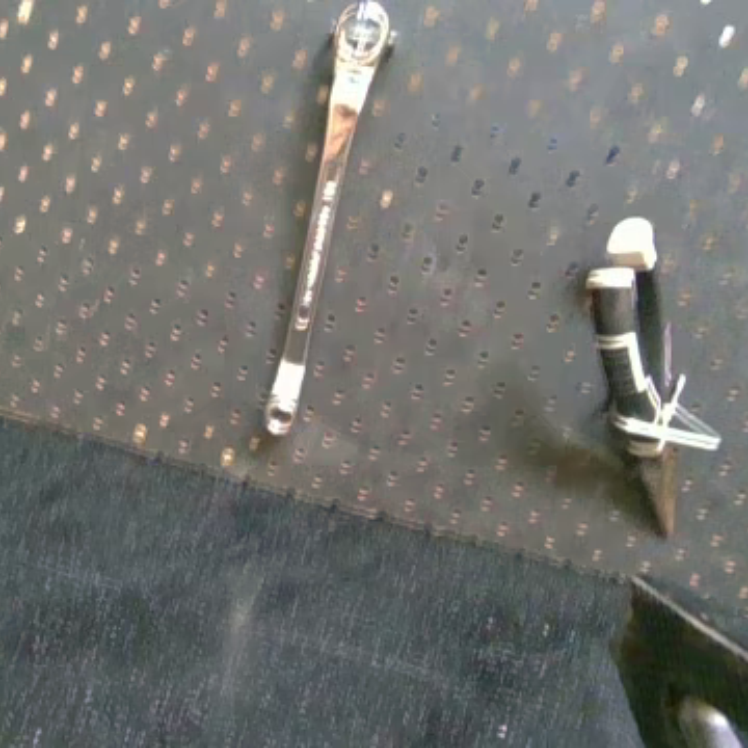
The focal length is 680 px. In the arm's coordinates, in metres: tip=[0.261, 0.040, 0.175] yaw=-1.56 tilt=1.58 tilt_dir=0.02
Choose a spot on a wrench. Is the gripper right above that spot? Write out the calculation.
Wrench: pixel (362, 34)
Where the gripper would land: below the picture
Error right in the picture ~ 0.004 m
Error up in the picture ~ 0.250 m
Picture right, in the arm's axes = (cos(yaw), sin(yaw)) = (cos(-1.56), sin(-1.56)) = (0.011, -1.000)
Picture up, in the arm's axes = (-sin(yaw), cos(yaw)) = (1.000, 0.011)
Move = error right * picture right + error up * picture up = 0.004 * (0.011, -1.000) + 0.250 * (1.000, 0.011) = (0.250, -0.001) m
Target = tip + move = (0.261, 0.040) + (0.250, -0.001) = (0.511, 0.039) m
Distance to move = sqrt(0.250**2 + (-0.001)**2) = 0.250 m
Lined up (within 0.02 m)? 0.250 >= 0.02, so no
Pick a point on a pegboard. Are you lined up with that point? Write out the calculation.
Pegboard: pixel (63, 146)
Where the gripper would land: below the picture
Error right in the picture ~ -0.128 m
Error up in the picture ~ 0.270 m
Picture right, in the arm's axes = (cos(yaw), sin(yaw)) = (cos(-1.56), sin(-1.56)) = (0.011, -1.000)
Picture up, in the arm's axes = (-sin(yaw), cos(yaw)) = (1.000, 0.011)
Move = error right * picture right + error up * picture up = -0.128 * (0.011, -1.000) + 0.270 * (1.000, 0.011) = (0.269, 0.131) m
Target = tip + move = (0.261, 0.040) + (0.269, 0.131) = (0.530, 0.171) m
Distance to move = sqrt(0.269**2 + 0.131**2) = 0.299 m
Lined up (within 0.02 m)? 0.299 >= 0.02, so no
